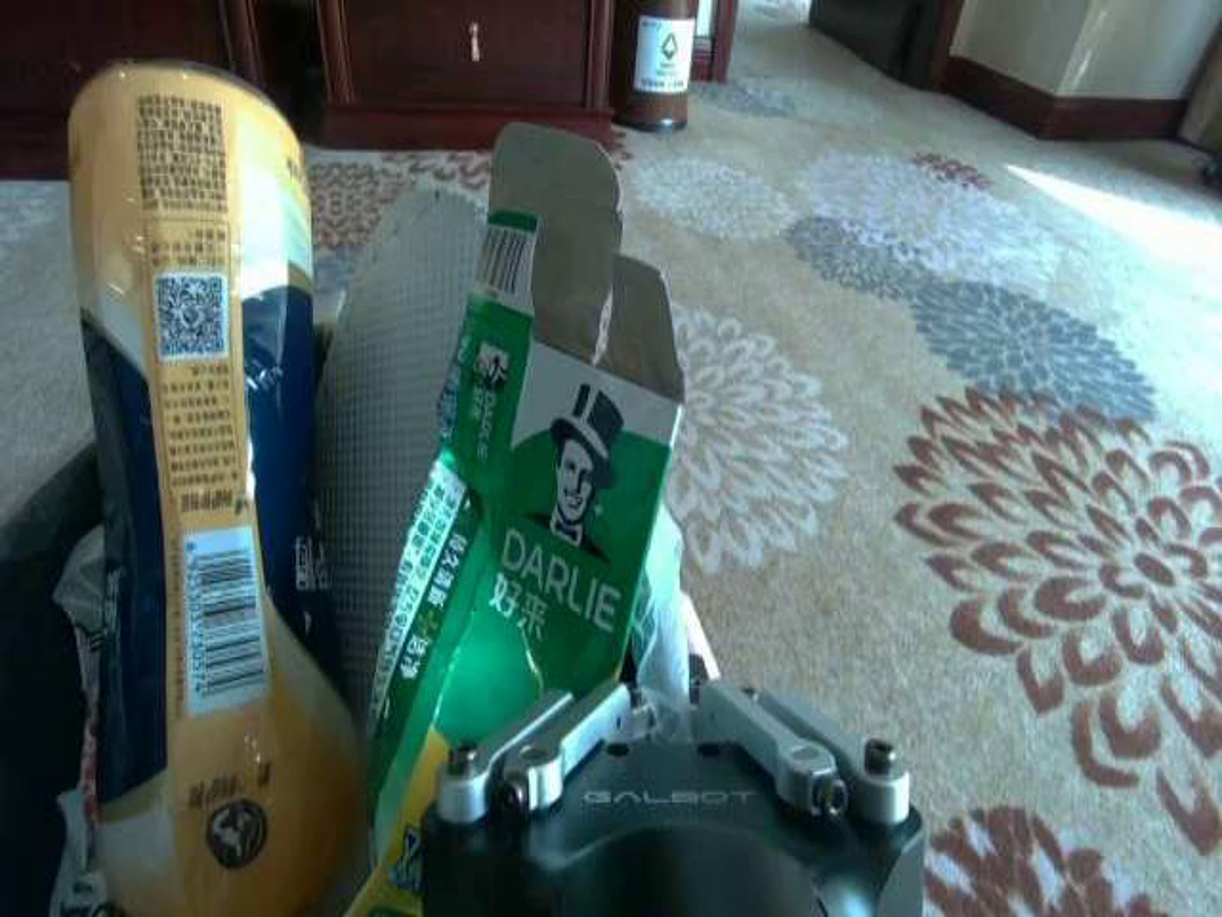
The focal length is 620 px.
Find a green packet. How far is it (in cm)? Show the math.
Position in the image: (537, 511)
Edges: (417, 514), (644, 566)
Size in the image = sqrt((644 - 417)^2 + (566 - 514)^2) = 233 px
True size ≈ 5.5 cm
Depth = focal length * true size / size in the image = 620 * 5.5 / 233 = 14.6 cm
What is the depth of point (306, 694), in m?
0.170
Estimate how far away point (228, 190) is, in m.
0.172
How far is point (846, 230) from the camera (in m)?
1.227
